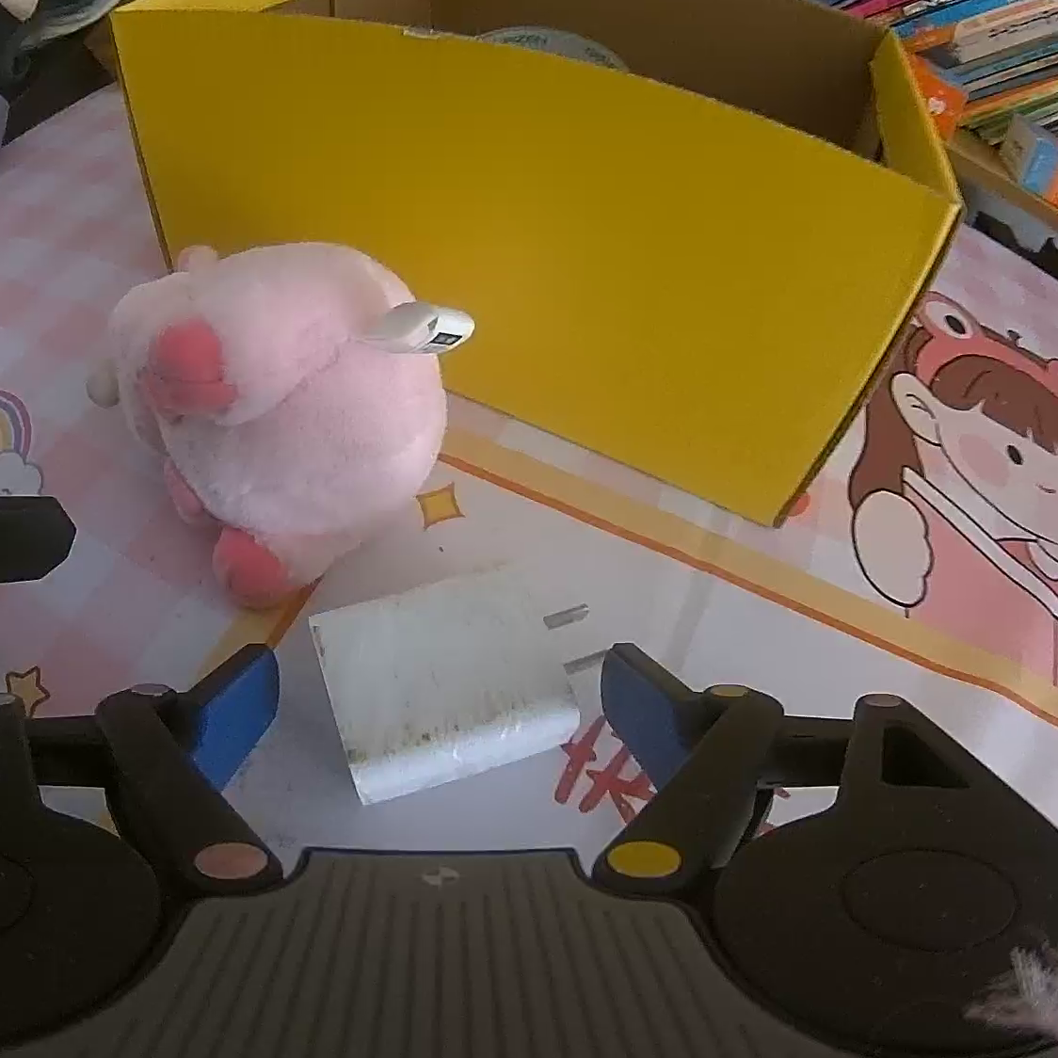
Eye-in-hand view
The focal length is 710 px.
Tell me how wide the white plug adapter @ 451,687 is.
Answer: 0.048 m
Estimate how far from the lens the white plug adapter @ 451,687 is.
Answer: 0.141 m
